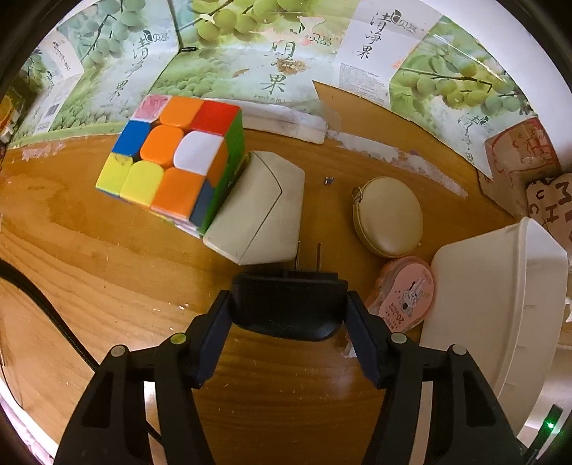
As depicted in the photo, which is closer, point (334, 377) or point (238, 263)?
point (238, 263)

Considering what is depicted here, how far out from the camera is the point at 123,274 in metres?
0.115

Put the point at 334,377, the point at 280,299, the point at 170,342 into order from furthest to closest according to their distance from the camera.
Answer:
the point at 334,377
the point at 280,299
the point at 170,342

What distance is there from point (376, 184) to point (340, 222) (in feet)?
0.114

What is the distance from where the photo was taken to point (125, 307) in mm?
113

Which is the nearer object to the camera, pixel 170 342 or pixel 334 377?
pixel 170 342

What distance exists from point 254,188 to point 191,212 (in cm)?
4.1

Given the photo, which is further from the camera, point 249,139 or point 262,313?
point 249,139

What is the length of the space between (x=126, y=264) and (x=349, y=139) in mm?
180

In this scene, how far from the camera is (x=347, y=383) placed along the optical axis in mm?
126

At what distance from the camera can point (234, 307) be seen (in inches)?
4.15

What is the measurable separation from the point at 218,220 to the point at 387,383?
0.334 feet

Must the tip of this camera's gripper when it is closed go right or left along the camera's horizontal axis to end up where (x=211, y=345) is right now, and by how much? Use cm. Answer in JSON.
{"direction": "left", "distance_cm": 3.0}

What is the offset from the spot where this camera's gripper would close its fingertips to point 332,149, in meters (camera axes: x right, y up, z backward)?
(0.033, 0.098, -0.014)

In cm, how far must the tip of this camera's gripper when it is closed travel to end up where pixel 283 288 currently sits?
3.0

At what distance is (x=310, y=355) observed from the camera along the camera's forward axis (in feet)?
0.413

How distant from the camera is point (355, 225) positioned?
0.436 feet

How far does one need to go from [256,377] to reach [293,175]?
0.123 m

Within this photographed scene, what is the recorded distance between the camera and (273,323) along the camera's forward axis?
102 mm

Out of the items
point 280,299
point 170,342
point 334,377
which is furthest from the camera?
point 334,377

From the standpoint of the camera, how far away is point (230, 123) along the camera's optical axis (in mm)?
80

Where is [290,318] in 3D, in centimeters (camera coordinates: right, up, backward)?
(0.2, -3.9, -10.2)

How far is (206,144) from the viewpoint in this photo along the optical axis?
0.253 ft

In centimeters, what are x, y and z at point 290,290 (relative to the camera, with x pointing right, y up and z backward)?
(0.2, -2.5, -10.3)

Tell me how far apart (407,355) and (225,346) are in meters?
0.103

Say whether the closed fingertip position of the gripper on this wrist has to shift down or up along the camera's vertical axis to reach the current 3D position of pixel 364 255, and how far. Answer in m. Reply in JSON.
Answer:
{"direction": "up", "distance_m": 0.024}

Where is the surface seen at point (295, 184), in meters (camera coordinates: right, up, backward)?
(0.004, 0.028, -0.111)
